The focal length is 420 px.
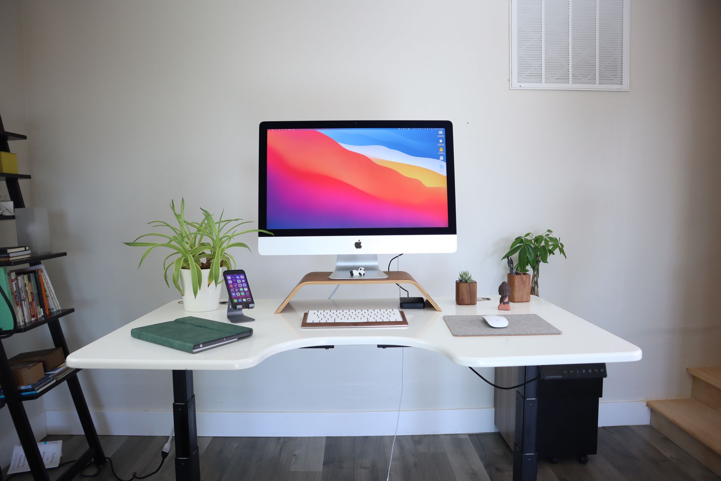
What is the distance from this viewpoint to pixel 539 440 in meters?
1.90

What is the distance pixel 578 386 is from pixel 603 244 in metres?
0.77

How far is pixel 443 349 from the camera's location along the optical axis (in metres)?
1.17

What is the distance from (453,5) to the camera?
6.81 feet

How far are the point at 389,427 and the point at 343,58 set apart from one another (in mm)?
1878

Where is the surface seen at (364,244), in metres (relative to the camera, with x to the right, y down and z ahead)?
(0.02, 0.01, 1.59)

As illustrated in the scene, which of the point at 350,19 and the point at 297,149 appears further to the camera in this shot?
the point at 350,19

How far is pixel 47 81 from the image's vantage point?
2068 mm

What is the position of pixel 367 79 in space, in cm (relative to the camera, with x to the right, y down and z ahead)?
(3, -80, 208)

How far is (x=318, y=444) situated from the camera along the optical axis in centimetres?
209

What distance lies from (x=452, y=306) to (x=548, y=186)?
966mm

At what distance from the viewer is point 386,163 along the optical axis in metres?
1.59

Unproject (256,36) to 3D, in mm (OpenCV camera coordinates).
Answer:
(-510, -997, 2059)

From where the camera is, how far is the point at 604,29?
6.95 feet

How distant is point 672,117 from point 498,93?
0.92 m

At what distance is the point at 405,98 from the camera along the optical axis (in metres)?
2.09

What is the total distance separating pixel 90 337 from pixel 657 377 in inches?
119

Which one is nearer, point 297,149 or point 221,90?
point 297,149

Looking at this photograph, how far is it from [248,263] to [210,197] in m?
0.38

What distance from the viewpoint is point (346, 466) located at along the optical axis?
1915 millimetres
